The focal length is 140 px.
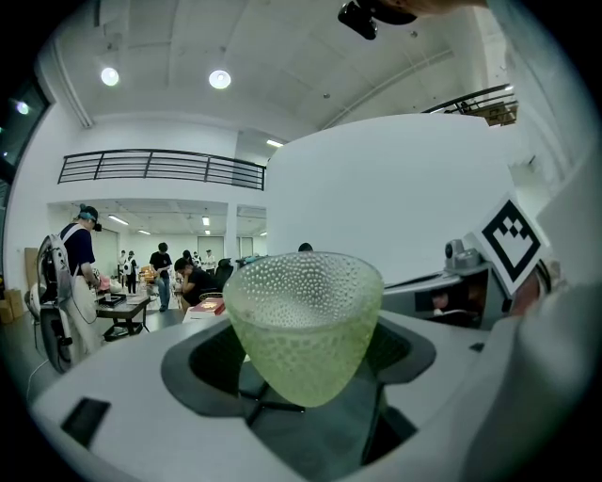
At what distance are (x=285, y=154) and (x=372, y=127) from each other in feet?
6.912

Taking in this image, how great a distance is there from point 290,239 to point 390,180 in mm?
1872

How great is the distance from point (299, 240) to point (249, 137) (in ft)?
16.737

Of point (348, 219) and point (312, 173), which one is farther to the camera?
point (312, 173)

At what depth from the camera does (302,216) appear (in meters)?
2.303

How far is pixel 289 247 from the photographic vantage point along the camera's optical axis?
2630 mm

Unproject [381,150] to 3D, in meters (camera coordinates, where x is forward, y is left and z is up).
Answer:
(1.190, -0.826, 0.936)

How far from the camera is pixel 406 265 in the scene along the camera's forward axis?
3.459 ft

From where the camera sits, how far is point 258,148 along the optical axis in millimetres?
5237

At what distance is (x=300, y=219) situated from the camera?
2343 mm

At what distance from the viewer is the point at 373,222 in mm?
1312

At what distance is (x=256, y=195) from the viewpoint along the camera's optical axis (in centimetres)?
355.5

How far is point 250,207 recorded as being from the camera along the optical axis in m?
3.563

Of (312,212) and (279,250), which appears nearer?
(312,212)

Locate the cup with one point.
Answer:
(304, 320)

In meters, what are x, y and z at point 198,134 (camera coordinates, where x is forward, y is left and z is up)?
(2.905, 2.912, 3.038)

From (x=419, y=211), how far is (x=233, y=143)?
4765mm

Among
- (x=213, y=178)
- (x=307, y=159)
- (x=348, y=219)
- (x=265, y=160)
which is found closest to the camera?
(x=348, y=219)
